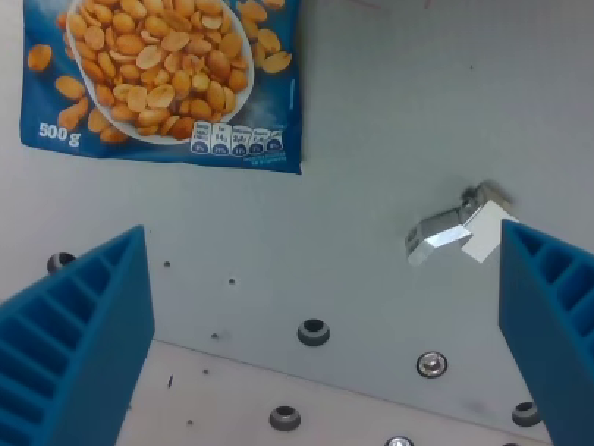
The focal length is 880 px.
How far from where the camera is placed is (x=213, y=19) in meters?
0.46

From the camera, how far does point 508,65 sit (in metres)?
0.51

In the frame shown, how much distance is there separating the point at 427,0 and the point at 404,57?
0.117 ft

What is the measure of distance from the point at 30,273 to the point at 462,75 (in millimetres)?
309

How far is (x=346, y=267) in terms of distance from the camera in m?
0.59

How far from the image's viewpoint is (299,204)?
1.848ft

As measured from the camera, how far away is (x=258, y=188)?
1.832 ft

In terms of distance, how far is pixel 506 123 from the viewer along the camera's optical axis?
0.53m

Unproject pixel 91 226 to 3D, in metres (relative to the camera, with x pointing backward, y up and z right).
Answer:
(-0.576, -0.002, -0.132)

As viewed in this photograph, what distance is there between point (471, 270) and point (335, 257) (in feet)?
0.30

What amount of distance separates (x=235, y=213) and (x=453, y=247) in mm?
144

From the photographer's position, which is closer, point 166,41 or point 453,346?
point 166,41

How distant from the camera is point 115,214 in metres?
0.57

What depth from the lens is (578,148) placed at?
53.8 centimetres

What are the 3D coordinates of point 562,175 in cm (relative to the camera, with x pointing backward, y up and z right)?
(-54.7, 3.0, 16.5)

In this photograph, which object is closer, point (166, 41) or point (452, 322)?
point (166, 41)

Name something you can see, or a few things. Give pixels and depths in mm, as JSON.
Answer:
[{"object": "grey metal table", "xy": [546, 115], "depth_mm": 527}]
